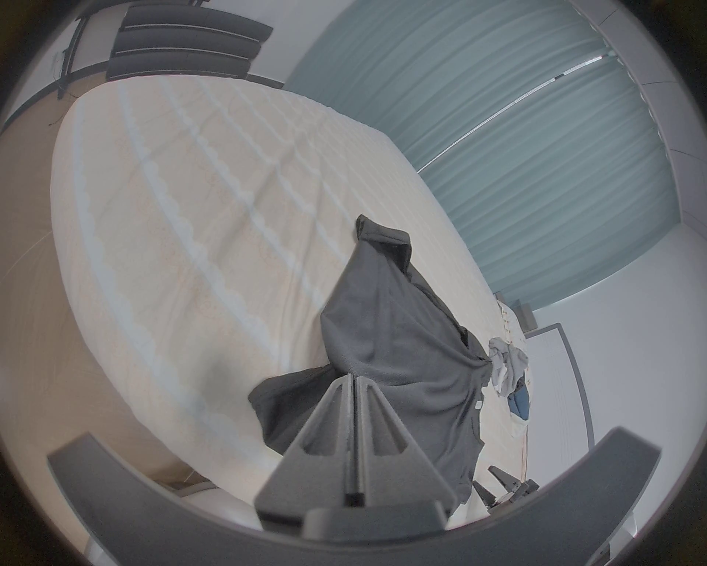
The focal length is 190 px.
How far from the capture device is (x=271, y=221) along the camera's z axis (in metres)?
0.20

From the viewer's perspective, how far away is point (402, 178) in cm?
70.8

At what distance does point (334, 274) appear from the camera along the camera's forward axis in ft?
0.76

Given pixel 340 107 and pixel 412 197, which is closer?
pixel 412 197

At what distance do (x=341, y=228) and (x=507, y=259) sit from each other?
5.696 feet

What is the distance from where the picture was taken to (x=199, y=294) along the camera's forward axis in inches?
4.87

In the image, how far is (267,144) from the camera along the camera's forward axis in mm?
240

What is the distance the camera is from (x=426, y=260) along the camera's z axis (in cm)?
46.1

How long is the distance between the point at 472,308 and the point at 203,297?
0.75 meters

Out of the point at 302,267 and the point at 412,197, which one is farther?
the point at 412,197

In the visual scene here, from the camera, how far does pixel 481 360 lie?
1.443ft

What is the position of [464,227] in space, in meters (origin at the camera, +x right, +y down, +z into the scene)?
(0.932, -0.455, 1.411)

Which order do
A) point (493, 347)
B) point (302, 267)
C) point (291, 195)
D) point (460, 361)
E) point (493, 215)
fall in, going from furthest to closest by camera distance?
point (493, 215)
point (493, 347)
point (460, 361)
point (291, 195)
point (302, 267)

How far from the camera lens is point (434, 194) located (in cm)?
139.5

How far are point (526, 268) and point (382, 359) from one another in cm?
186.8

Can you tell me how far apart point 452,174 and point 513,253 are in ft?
2.74

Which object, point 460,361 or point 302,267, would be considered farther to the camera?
point 460,361

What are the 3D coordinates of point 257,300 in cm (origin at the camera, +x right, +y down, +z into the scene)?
(-8.3, 1.6, 15.7)

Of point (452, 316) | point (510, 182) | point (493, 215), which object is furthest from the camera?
point (493, 215)

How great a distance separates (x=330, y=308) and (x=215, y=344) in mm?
113

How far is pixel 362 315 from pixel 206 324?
0.16m

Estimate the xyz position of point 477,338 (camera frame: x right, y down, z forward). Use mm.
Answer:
(410, 182, 542)

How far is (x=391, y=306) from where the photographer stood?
0.27 m
